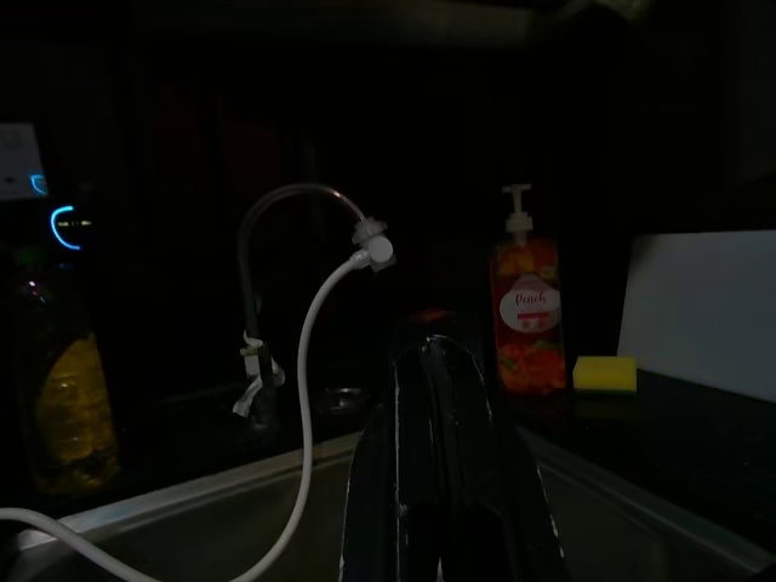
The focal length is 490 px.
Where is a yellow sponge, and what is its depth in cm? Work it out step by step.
Location: (605, 375)
Opposite edges: (604, 393), (605, 356)
Size in pixels = √((605 - 604)² + (393 - 356)²) = 37 px
Actual size ≈ 5.0 cm
Distance = focal length · actual size / size in pixels = 490 · 5.0 / 37 = 66.2 cm
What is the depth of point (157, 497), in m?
0.527
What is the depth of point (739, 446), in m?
0.467
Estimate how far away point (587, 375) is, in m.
0.632
